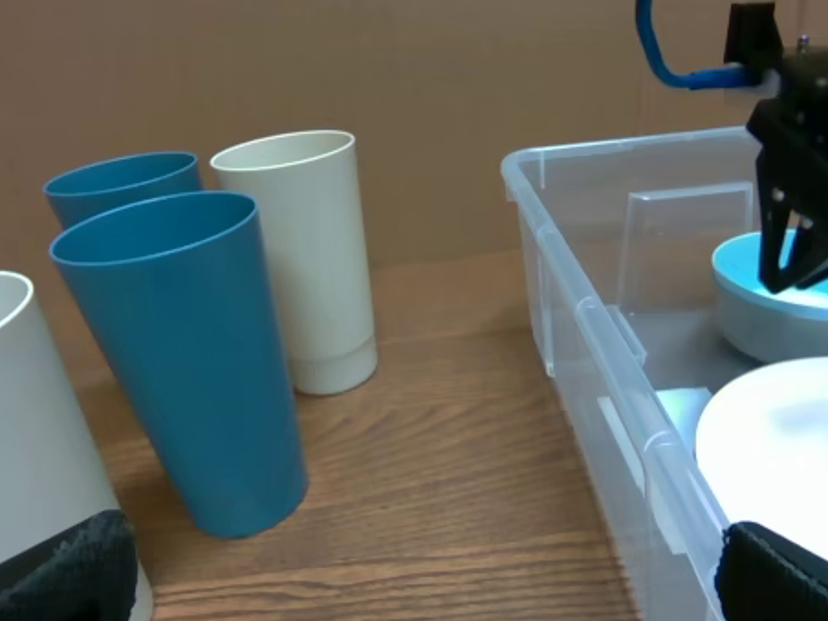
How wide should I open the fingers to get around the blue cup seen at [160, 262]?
~7.4 centimeters
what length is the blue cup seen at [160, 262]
~17.9 centimeters
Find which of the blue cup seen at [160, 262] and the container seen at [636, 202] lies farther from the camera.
the container
